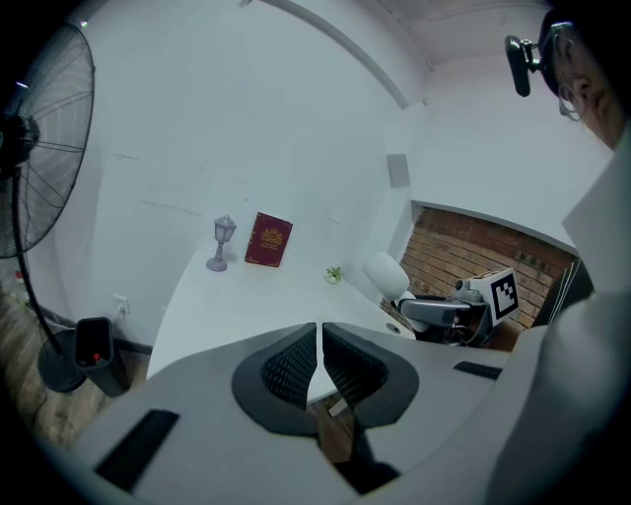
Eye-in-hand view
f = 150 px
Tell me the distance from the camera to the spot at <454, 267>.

70.7 cm

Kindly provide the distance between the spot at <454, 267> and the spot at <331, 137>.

100.9 cm

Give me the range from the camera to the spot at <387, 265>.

19.9 cm

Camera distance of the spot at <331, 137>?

63.0 cm

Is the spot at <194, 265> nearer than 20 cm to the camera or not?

nope

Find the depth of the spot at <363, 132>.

69.8 cm

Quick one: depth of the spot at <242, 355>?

5.6 cm

